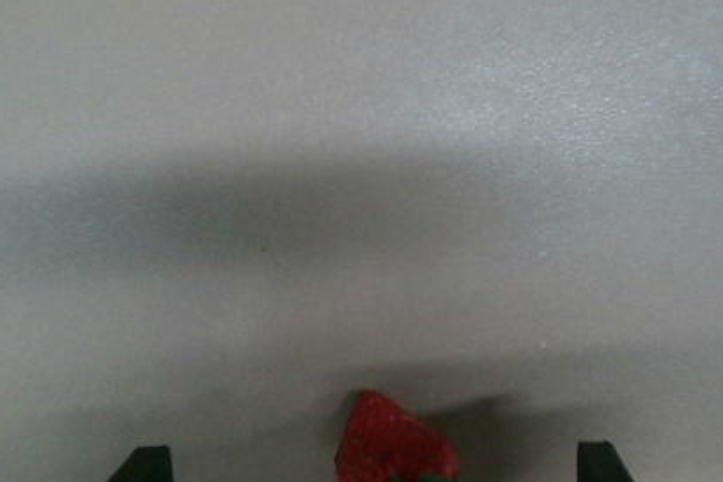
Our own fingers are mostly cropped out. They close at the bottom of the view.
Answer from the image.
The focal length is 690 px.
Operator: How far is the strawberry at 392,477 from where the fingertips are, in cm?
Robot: 0.7 cm, roughly.
